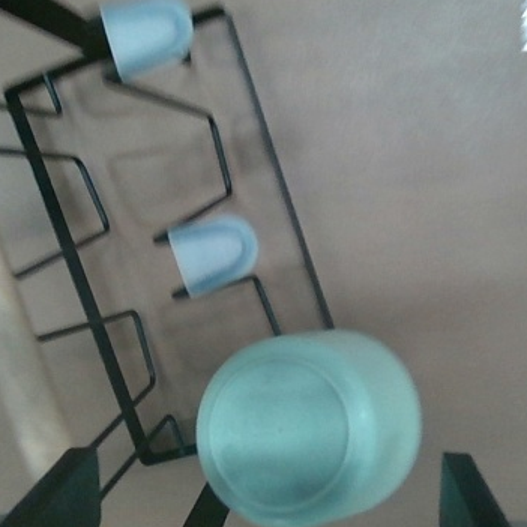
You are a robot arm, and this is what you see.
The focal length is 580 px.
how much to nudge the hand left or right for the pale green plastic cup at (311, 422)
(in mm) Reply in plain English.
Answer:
The left-right offset of the pale green plastic cup at (311, 422) with respect to the end effector is 11 mm right.
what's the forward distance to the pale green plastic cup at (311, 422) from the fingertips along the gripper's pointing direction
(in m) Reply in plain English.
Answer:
The forward distance from the fingertips along the tool axis to the pale green plastic cup at (311, 422) is 0.026 m.
